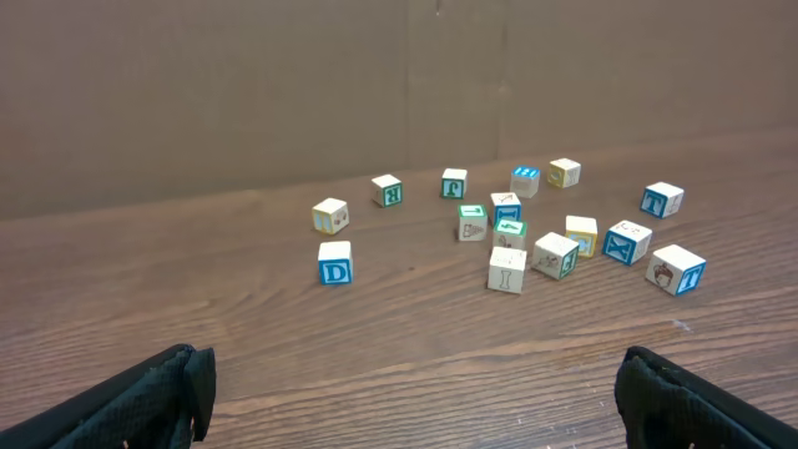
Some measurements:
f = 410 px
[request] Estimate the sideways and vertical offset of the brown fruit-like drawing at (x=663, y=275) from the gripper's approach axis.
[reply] Right by 23.8 cm; down by 12.7 cm
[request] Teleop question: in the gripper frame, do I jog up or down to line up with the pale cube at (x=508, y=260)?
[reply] Down
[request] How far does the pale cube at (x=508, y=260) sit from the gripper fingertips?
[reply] 29.1 cm
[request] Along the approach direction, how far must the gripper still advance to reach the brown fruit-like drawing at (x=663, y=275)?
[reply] 23.6 cm
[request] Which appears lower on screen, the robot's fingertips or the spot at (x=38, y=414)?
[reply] The spot at (x=38, y=414)
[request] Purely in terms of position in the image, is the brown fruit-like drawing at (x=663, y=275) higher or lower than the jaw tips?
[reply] Higher
